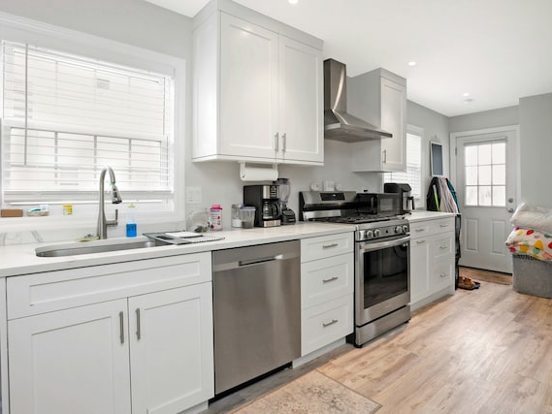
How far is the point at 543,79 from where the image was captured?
12.1 feet

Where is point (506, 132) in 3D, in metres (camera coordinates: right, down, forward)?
(3.57, -1.15, 4.80)

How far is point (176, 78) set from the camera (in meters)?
2.34

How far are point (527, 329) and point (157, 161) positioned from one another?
348 centimetres

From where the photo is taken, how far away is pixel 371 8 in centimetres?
229

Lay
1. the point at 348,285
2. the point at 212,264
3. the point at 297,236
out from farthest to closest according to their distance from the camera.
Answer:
1. the point at 348,285
2. the point at 297,236
3. the point at 212,264

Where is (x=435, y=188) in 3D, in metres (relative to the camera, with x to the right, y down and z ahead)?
(2.47, -0.29, 4.85)

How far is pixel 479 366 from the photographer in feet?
7.28

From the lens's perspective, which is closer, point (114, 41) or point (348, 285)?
point (114, 41)

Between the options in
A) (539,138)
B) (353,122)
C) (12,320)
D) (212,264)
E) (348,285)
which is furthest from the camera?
(539,138)

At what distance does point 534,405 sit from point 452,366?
1.64 feet

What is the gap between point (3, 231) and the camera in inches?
69.1

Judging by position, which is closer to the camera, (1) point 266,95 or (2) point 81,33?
(2) point 81,33

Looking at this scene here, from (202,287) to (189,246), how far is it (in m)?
0.24

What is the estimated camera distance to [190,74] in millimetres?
2401

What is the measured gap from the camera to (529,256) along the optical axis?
3766 mm

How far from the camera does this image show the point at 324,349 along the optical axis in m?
2.45

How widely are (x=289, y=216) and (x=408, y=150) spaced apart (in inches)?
109

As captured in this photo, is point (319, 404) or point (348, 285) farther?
point (348, 285)

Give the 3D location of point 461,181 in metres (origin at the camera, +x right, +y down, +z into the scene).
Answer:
(3.14, -0.43, 5.28)

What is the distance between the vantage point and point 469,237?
5201 mm

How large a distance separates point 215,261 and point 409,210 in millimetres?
2819

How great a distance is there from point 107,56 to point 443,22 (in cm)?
248
